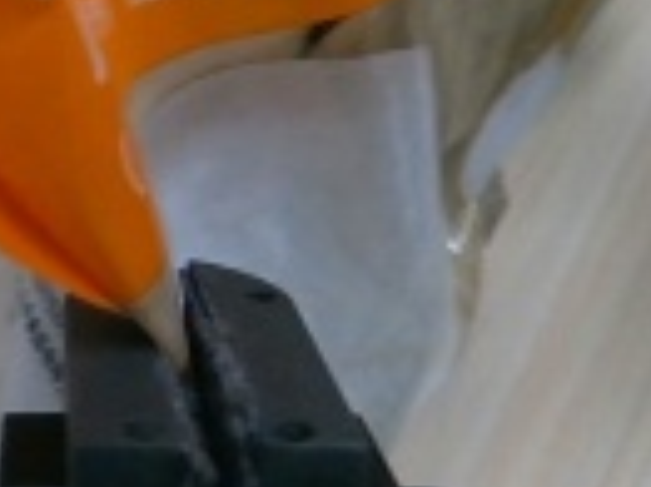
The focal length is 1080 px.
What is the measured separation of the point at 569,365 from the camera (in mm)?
232

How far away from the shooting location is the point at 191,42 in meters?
0.09

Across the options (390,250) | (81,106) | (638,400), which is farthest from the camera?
(638,400)

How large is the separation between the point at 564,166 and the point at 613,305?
4.3cm

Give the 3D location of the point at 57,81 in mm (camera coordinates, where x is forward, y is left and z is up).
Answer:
(74, 19, 11)

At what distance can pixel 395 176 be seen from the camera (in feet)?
0.41

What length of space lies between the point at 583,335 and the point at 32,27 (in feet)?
0.61

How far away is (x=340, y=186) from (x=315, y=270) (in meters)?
0.01

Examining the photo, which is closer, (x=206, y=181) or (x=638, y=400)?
(x=206, y=181)

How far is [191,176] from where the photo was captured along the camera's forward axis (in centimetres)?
11.0

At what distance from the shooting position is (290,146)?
11.4cm

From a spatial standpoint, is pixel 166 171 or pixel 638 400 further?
pixel 638 400

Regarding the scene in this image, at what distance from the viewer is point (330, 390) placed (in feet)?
0.29

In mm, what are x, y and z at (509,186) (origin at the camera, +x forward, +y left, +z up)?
(266, -40, 13)

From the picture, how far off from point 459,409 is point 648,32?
0.538 feet

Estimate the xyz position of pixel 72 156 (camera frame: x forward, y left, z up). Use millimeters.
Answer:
(78, 19, 6)

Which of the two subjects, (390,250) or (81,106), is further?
(390,250)

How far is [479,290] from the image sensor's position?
0.774 feet

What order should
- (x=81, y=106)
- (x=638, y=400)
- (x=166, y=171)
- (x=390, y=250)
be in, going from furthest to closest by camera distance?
1. (x=638, y=400)
2. (x=390, y=250)
3. (x=166, y=171)
4. (x=81, y=106)

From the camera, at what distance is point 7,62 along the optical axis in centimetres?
7.1

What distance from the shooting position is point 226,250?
0.12 metres

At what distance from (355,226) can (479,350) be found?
0.330 ft

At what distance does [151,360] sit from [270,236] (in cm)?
3.6
